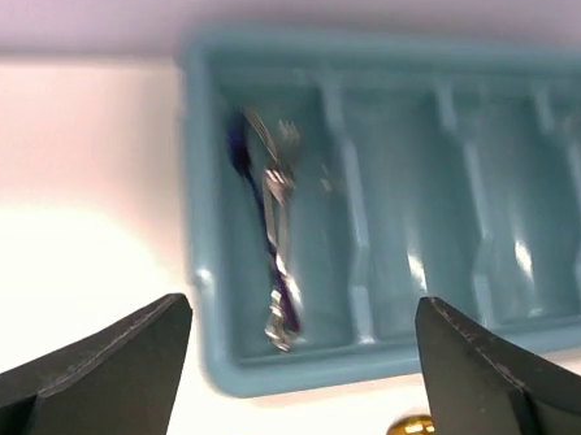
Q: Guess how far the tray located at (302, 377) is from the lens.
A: About 36.2cm
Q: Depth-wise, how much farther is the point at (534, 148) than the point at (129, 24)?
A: About 7.3cm
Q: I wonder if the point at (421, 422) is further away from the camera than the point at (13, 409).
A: Yep
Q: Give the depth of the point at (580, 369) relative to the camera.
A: About 51.3cm
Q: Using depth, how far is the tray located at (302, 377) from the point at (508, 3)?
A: About 41.3cm
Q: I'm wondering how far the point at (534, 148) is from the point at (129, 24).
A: About 42.3cm
